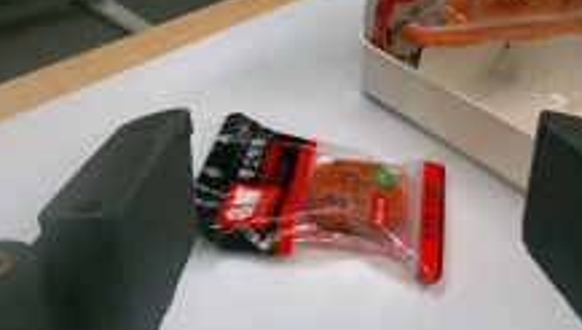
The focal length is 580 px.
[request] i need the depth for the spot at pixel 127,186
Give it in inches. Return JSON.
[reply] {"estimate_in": 3.2}
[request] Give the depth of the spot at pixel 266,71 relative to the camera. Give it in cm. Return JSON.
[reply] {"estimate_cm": 49.8}
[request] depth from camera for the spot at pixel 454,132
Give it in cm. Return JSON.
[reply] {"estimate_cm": 40.9}
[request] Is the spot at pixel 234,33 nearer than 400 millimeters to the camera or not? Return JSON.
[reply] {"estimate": false}
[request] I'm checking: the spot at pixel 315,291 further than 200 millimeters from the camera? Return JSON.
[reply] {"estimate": true}
